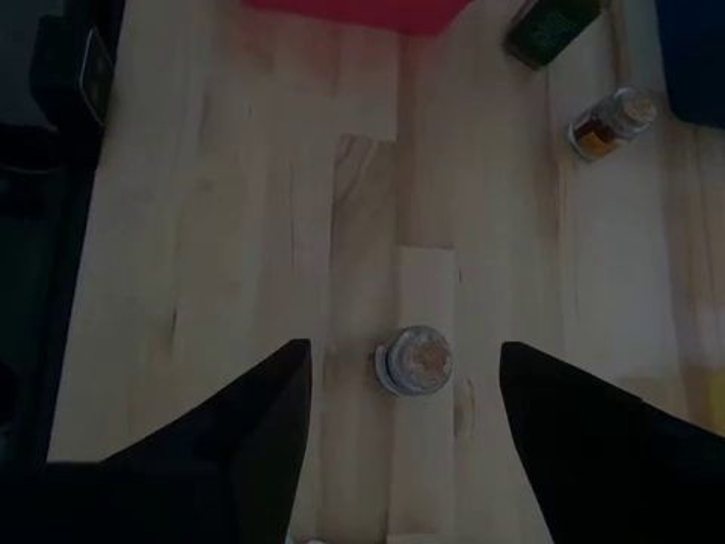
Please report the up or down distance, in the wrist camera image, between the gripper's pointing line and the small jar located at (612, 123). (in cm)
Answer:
up 3.4
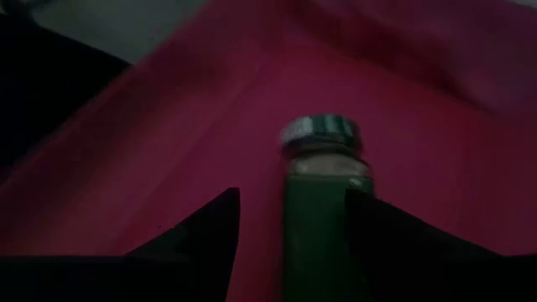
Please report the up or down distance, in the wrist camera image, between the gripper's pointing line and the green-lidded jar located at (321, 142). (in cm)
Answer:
up 1.5
